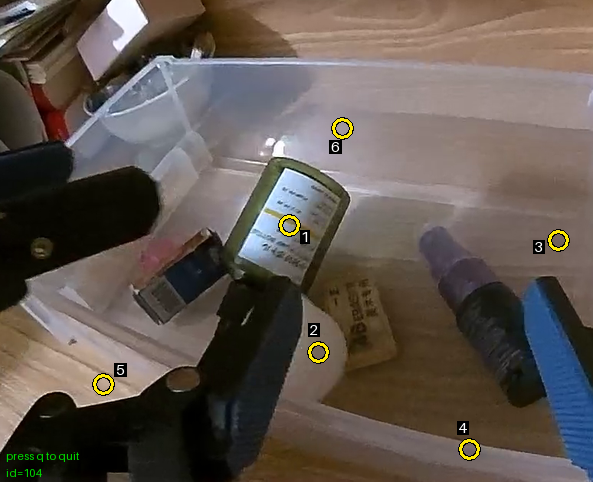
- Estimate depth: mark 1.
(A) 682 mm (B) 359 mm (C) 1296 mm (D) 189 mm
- D
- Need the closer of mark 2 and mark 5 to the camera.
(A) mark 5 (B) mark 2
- B
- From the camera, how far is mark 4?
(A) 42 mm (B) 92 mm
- B
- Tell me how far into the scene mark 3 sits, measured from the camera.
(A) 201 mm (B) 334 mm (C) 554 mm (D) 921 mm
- A
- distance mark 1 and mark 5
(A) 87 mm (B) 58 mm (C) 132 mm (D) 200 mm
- C
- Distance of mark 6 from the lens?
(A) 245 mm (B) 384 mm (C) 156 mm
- A
